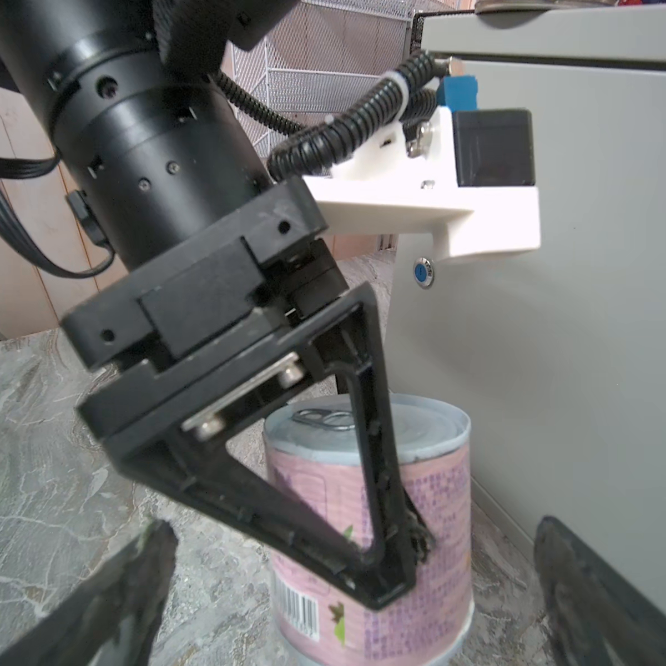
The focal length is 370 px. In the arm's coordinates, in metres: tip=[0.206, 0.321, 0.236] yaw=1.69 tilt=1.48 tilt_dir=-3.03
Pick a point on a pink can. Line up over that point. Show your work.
Pink can: pixel (334, 634)
Spot straight below the gripper: (344, 558)
Offset right in the picture ≈ -0.002 m
Offset up in the picture ≈ -0.007 m
Picture right, in the arm's axes = (cos(yaw), sin(yaw)) = (cos(1.69), sin(1.69)) = (-0.119, 0.993)
Picture up, in the arm's axes = (-sin(yaw), cos(yaw)) = (-0.993, -0.119)
Move = offset right × picture right + offset up × picture up = -0.002 × (-0.119, 0.993) + (-0.007) × (-0.993, -0.119) = (0.007, -0.001) m
Target = tip + move = (0.206, 0.321) + (0.007, -0.001) = (0.213, 0.320) m
Distance to move = √(0.007² + (-0.001)²) = 0.007 m
Already lined up (within 0.02 m)? 0.007 < 0.02, so yes
